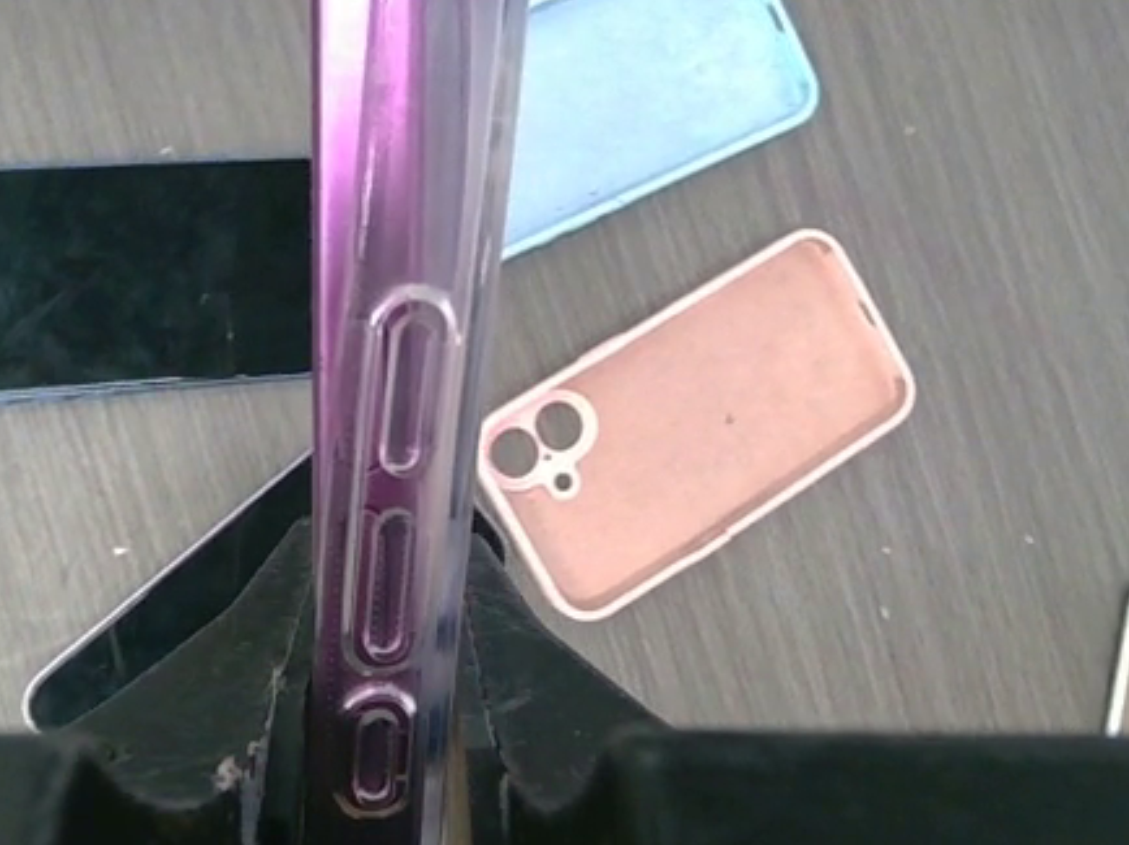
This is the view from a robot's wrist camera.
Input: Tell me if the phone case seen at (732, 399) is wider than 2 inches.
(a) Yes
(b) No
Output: a
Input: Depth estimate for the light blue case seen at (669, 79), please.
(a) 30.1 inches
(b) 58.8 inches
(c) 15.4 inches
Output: c
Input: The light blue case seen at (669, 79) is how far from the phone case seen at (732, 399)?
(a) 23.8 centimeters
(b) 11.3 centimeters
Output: b
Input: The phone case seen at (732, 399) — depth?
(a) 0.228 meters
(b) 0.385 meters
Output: b
